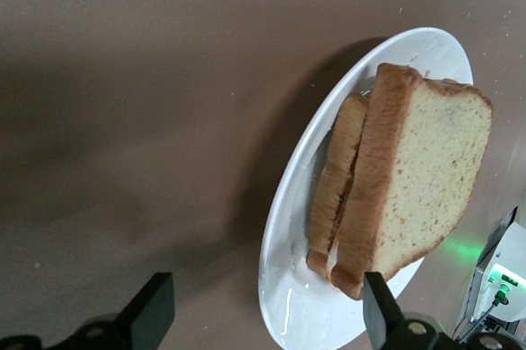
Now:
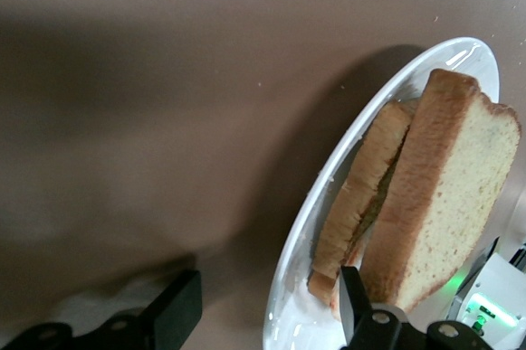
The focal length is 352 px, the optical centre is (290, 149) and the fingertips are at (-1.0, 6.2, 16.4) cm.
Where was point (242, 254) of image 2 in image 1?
[239, 239]
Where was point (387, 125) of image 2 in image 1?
[349, 116]
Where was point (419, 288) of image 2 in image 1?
[398, 256]
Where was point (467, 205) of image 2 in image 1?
[440, 179]
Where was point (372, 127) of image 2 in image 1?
[338, 119]
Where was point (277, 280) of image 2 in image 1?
[262, 260]
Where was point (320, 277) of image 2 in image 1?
[315, 254]
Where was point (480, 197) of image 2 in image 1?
[455, 170]
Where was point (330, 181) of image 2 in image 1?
[307, 169]
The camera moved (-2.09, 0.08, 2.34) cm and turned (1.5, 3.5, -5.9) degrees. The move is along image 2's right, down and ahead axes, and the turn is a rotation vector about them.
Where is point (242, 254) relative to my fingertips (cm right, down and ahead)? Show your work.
Same point in image 1: (239, 239)
Lens distortion: small
With the camera's turn undone = (239, 239) rotated by (-1.5, -3.5, 5.9) degrees = (207, 243)
Shift in x = 207 - 242 = -35 px
Pixels from centre = 207 - 290 = -83 px
Depth = (focal length · move right - pixels from centre · move ahead) / shift = (352 · (-2.09) - (-83) · 2.34) / (-35) = (-735.68 - (-194.22)) / (-35) = -541.46 / (-35) = 15.5 cm
Right of the camera = (x - centre x) · depth / focal length = (242 - 290) · 15.5 / 352 = -2.1 cm
Down from the camera = (y - centre y) · depth / focal length = (254 - 149) · 15.5 / 352 = 4.6 cm
From the fingertips = (right, down, depth) - fingertips = (-2.1, 4.6, 15.5) - (-1.0, 6.2, 16.4) = (-1.1, -1.6, -0.9) cm
Would the fingertips close on that exact spot? maybe
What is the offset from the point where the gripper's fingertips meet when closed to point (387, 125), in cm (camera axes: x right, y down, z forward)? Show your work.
Same point in image 1: (349, 116)
Lens distortion: small
With the camera's turn undone = (349, 116) rotated by (-1.5, -3.5, 5.9) degrees = (330, 131)
Shift in x = 330 - 387 = -57 px
Pixels from centre = 330 - 290 = 40 px
Depth = (focal length · move right - pixels from centre · move ahead) / shift = (352 · (-2.09) - 40 · 2.34) / (-57) = (-735.68 - 93.6) / (-57) = -829.28 / (-57) = 14.5 cm
Right of the camera = (x - centre x) · depth / focal length = (387 - 290) · 14.5 / 352 = 4.0 cm
Down from the camera = (y - centre y) · depth / focal length = (125 - 149) · 14.5 / 352 = -1.0 cm
From the fingertips = (right, down, depth) - fingertips = (4.0, -1.0, 14.5) - (-1.0, 6.2, 16.4) = (5.0, -7.2, -1.9) cm
Would the fingertips close on that exact spot? no
